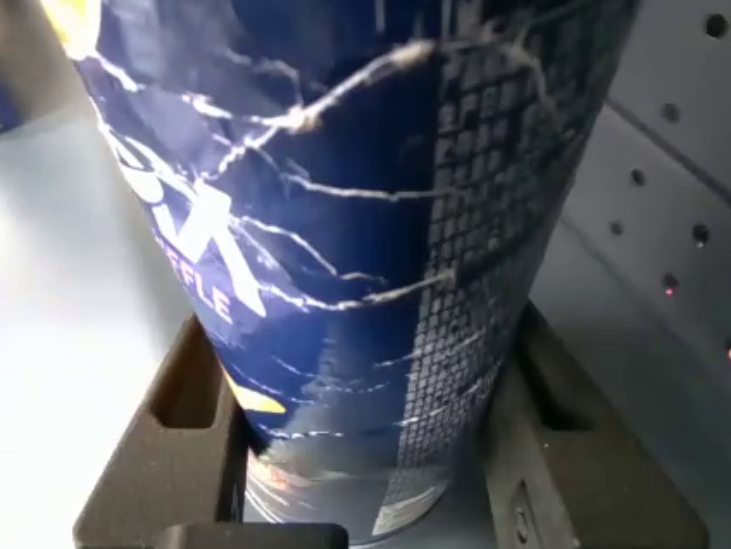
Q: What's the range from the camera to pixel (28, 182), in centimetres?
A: roughly 26.5 cm
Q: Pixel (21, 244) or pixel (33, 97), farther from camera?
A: pixel (33, 97)
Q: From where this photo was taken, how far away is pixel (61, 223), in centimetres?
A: roughly 24.9 cm
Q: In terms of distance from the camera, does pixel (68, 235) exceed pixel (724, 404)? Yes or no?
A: yes
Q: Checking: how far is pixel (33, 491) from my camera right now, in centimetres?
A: roughly 18.4 cm
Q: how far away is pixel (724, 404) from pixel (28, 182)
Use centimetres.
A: roughly 30.5 cm
